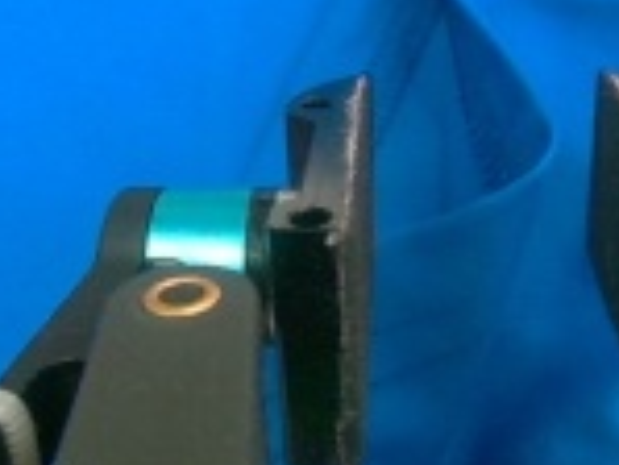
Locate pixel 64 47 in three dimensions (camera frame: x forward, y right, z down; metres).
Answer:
(0.177, -0.047, -0.036)

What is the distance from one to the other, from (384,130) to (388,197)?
1.5cm

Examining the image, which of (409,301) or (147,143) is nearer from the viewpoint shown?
(409,301)

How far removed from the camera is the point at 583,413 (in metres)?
0.11

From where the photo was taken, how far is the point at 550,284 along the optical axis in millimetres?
129

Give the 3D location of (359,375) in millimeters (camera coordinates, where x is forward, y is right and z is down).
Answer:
(89, 5, 14)

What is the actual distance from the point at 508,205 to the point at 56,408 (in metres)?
0.08

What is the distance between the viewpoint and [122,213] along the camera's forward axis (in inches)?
3.51

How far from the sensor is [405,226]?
0.451 ft

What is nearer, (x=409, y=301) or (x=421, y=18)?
(x=409, y=301)

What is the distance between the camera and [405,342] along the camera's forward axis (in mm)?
128

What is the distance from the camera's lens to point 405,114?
15.9 cm

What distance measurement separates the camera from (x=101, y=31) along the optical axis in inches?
6.99

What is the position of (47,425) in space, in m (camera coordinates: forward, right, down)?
(0.074, -0.020, 0.015)

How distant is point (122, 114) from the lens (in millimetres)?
169

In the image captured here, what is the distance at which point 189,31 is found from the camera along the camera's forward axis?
0.574 ft

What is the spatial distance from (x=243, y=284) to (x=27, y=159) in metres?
0.11

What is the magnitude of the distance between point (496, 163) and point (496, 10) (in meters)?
0.04

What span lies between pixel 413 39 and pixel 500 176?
36mm
